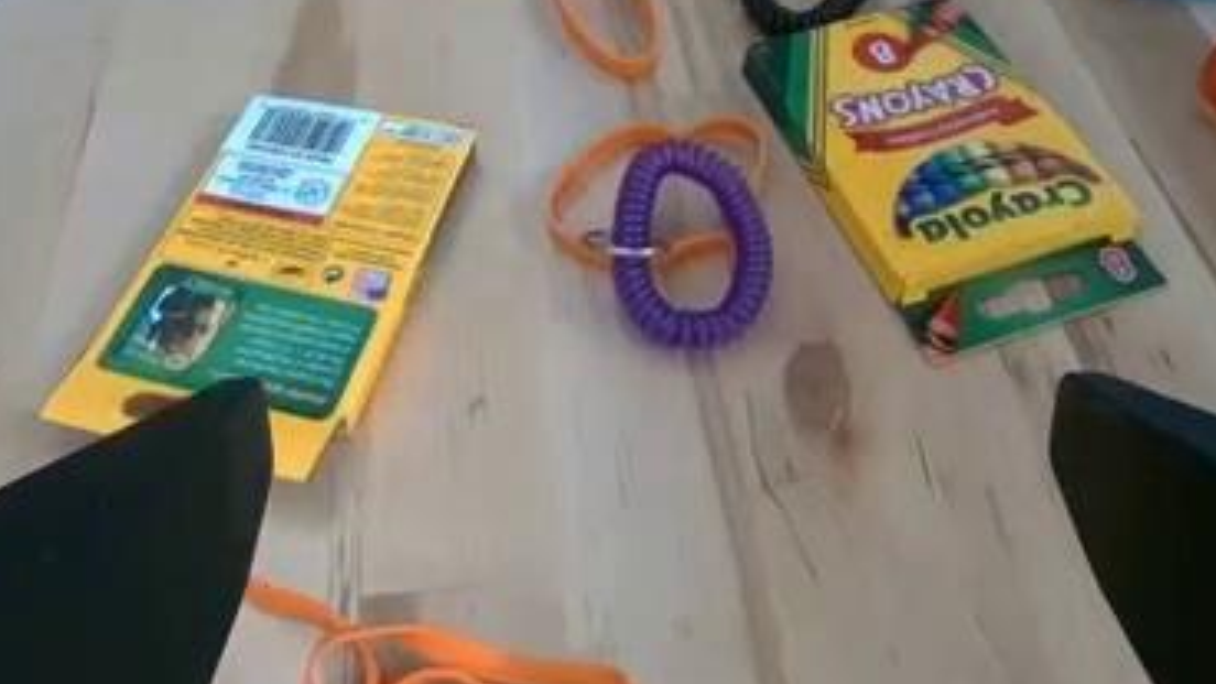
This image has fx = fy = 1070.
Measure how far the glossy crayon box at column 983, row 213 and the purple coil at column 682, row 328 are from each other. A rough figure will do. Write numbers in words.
nine centimetres
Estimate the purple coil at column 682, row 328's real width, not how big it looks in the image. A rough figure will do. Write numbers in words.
four centimetres
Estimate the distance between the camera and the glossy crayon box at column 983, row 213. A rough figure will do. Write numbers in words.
twenty-eight centimetres
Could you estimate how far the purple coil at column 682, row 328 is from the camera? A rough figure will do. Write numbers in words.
twenty-six centimetres
